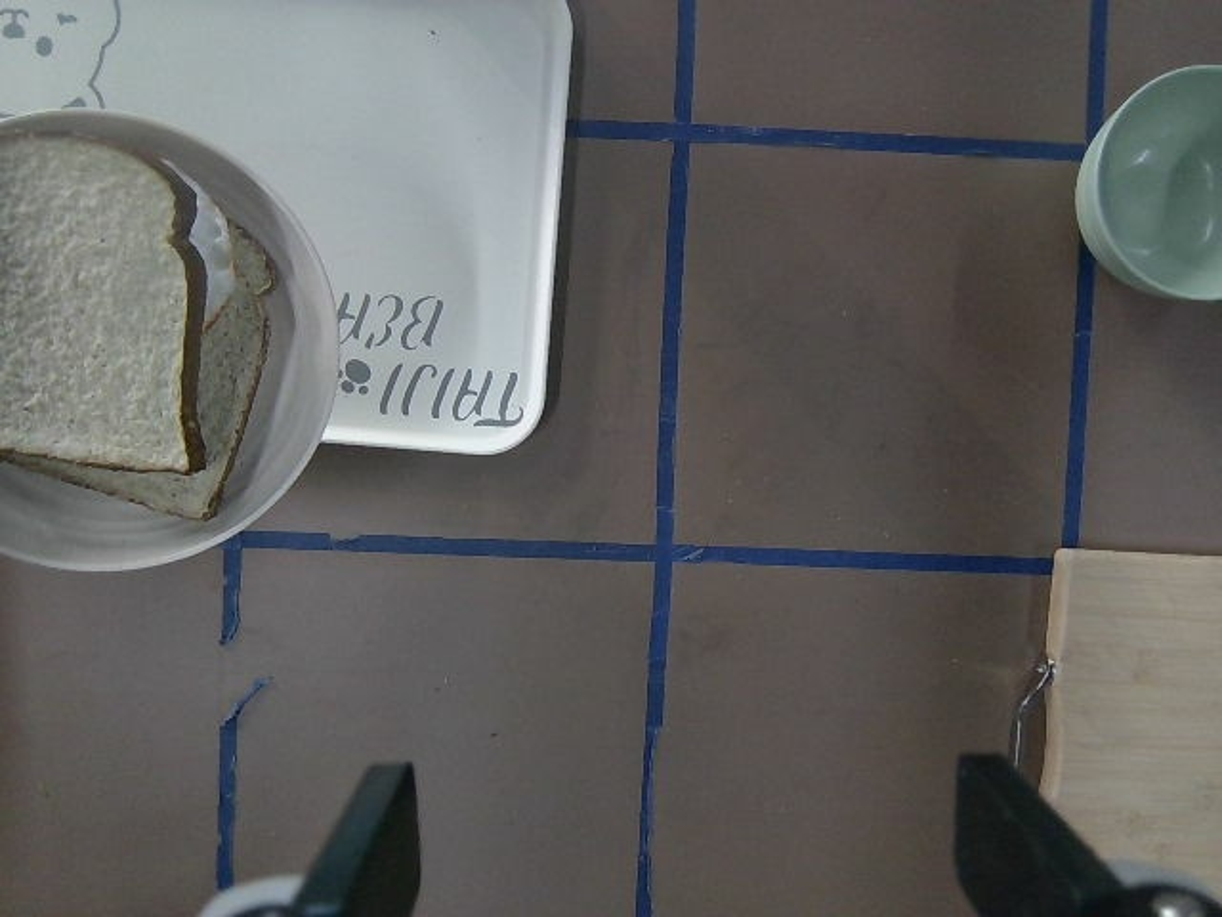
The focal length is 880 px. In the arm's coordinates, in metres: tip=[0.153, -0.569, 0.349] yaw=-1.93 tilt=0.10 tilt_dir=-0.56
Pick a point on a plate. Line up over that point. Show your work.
Plate: pixel (65, 526)
Going straight down, the gripper lands at: (626, 565)
Offset right in the image ≈ -0.232 m
Offset up in the image ≈ 0.038 m
Image right, in the arm's axes = (cos(yaw), sin(yaw)) = (cos(-1.93), sin(-1.93)) = (-0.352, -0.936)
Image up, in the arm's axes = (-sin(yaw), cos(yaw)) = (0.936, -0.352)
Move = offset right * image right + offset up * image up = -0.232 * (-0.352, -0.936) + 0.038 * (0.936, -0.352) = (0.117, 0.204) m
Target = tip + move = (0.153, -0.569) + (0.117, 0.204) = (0.270, -0.365) m
Distance to move = sqrt(0.117^2 + 0.204^2) = 0.235 m
Lined up before the move (within 0.02 m)? 0.235 >= 0.02, so no
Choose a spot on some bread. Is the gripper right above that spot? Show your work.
Bread: pixel (100, 339)
Going straight down, the gripper lands at: (626, 565)
Offset right in the image ≈ -0.195 m
Offset up in the image ≈ 0.107 m
Image right, in the arm's axes = (cos(yaw), sin(yaw)) = (cos(-1.93), sin(-1.93)) = (-0.352, -0.936)
Image up, in the arm's axes = (-sin(yaw), cos(yaw)) = (0.936, -0.352)
Move = offset right * image right + offset up * image up = -0.195 * (-0.352, -0.936) + 0.107 * (0.936, -0.352) = (0.169, 0.145) m
Target = tip + move = (0.153, -0.569) + (0.169, 0.145) = (0.322, -0.424) m
Distance to move = sqrt(0.169^2 + 0.145^2) = 0.223 m
Lined up (within 0.02 m)? 0.223 >= 0.02, so no
